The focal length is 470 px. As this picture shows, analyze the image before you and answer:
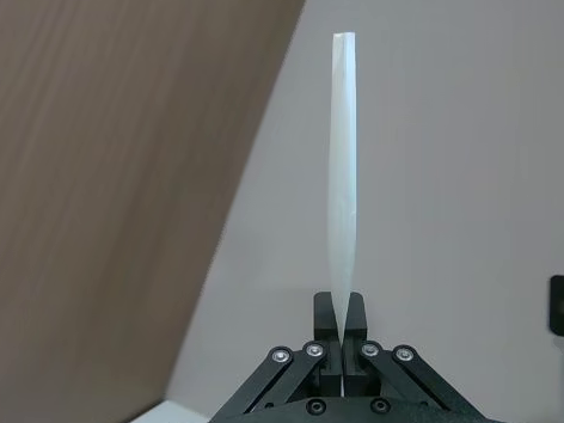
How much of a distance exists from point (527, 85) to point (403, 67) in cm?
18.5

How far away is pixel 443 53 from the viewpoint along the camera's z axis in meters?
0.699

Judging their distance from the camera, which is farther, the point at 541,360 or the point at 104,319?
the point at 541,360

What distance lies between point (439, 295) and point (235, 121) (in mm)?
391

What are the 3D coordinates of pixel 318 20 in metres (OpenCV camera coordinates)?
(0.060, -0.314, 0.766)

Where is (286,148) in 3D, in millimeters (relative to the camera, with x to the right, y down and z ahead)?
(8, -102, 762)

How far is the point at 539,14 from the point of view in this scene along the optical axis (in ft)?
2.148

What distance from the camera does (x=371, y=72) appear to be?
2.404ft

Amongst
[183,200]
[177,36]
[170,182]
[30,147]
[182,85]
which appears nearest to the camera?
[30,147]

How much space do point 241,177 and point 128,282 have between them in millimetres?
285

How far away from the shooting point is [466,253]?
668 millimetres

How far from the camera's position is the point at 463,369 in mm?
665

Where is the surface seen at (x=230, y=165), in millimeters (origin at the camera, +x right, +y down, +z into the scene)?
(-77, -69, 713)

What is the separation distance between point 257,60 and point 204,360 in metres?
0.476

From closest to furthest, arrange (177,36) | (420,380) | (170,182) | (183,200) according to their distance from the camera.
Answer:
1. (420,380)
2. (177,36)
3. (170,182)
4. (183,200)

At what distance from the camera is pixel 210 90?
1.904 feet

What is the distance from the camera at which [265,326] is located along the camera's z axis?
0.752m

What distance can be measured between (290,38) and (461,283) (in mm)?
474

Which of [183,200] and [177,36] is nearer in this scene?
[177,36]

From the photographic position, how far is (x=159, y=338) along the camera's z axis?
0.688m

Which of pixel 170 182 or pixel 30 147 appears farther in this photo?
pixel 170 182

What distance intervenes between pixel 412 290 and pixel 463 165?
0.202 meters

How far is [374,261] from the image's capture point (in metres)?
0.713
